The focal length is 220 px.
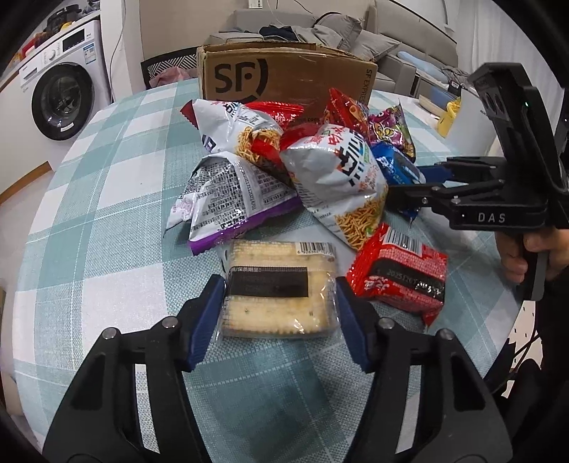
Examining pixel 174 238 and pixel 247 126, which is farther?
pixel 174 238

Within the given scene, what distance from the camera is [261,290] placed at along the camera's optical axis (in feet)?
0.41

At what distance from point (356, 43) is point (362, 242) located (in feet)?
6.94

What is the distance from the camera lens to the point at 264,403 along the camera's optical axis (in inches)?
4.32

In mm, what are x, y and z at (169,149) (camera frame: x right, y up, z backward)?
(-158, 107, -276)

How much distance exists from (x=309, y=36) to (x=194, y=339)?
1877mm

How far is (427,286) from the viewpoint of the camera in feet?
0.42

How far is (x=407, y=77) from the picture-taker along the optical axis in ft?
4.57

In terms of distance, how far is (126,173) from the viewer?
0.24 meters

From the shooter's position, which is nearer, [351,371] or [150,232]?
[351,371]

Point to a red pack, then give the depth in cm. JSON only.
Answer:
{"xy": [402, 278], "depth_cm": 13.3}

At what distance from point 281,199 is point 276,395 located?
0.15 meters

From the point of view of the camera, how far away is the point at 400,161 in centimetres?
17.8

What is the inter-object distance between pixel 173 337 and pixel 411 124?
0.59 m

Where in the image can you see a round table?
(88,213)

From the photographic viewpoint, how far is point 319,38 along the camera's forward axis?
1.24 metres

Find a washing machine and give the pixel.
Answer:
[60,99]

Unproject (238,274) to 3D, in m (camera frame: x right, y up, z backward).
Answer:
(-0.025, -0.031, -0.129)

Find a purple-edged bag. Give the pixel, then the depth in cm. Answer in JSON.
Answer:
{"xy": [227, 202], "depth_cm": 15.3}

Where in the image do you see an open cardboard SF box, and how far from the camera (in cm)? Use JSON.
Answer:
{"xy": [284, 78], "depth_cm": 22.8}

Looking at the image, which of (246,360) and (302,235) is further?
(302,235)

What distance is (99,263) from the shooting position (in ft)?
0.52
